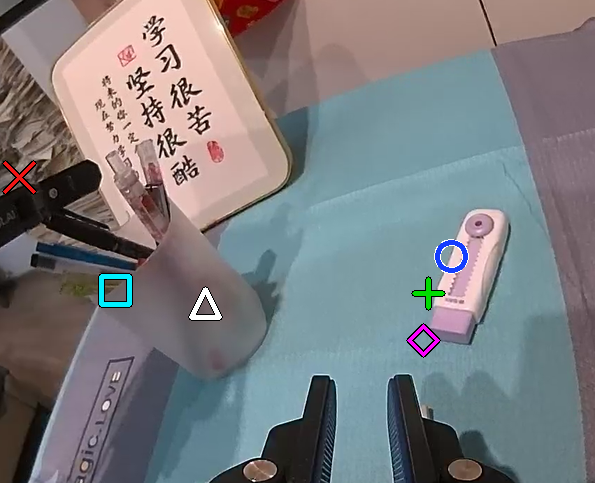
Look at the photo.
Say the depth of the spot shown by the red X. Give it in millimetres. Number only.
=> 1200
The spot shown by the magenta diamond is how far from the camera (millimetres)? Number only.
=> 205
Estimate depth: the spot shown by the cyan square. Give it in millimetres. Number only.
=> 211
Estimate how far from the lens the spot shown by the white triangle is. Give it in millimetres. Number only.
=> 238
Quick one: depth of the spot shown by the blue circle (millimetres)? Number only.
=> 212
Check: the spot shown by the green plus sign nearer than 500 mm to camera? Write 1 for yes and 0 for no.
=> 1
